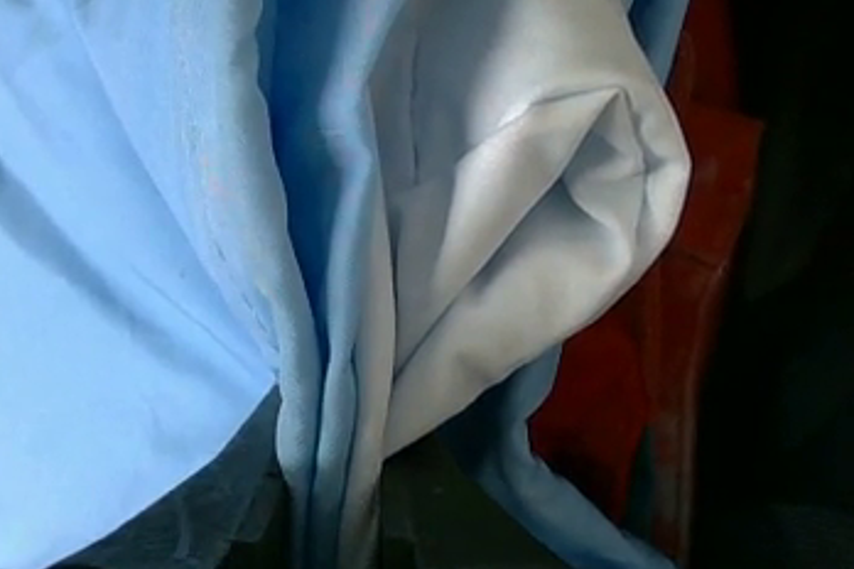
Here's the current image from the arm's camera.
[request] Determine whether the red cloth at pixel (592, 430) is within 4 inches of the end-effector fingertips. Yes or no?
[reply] yes
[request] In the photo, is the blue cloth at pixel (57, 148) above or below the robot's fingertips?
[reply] above
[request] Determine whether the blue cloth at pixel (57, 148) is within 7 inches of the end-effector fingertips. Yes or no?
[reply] yes
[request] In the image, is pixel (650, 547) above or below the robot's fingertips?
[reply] below
